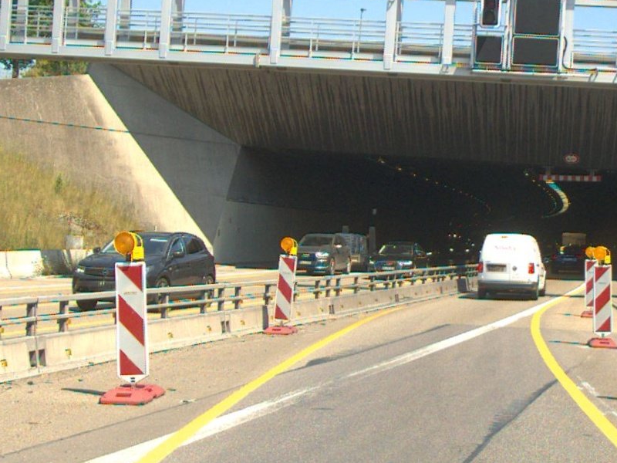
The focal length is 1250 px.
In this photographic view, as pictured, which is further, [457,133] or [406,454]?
[457,133]

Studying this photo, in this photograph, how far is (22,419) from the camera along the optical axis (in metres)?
10.5

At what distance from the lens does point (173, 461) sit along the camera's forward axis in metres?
8.68

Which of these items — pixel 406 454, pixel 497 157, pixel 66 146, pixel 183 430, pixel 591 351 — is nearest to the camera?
pixel 406 454

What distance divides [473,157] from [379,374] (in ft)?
156

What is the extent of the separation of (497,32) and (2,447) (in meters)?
30.2

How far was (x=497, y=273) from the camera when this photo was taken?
35.0 metres

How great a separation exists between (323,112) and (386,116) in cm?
308

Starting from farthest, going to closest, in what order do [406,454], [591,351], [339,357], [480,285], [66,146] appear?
[66,146]
[480,285]
[591,351]
[339,357]
[406,454]

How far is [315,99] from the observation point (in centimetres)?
5964

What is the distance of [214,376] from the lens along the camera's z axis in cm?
1395

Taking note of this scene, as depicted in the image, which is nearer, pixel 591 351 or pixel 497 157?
pixel 591 351

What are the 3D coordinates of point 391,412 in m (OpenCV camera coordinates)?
(0.75, 1.56, 11.23)

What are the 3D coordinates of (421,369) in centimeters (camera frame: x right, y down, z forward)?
(137, 159, 1504)

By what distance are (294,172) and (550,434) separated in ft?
208

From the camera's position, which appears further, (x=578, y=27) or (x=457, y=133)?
(x=457, y=133)

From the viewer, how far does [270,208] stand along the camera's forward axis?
69036 mm

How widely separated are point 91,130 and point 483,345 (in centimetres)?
4215

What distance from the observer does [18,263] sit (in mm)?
40882

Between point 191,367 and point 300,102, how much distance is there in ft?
150

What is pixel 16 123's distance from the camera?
55.9 meters

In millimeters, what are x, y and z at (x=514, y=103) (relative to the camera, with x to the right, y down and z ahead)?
(9501, -5651, 57303)

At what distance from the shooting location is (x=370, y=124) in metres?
60.5
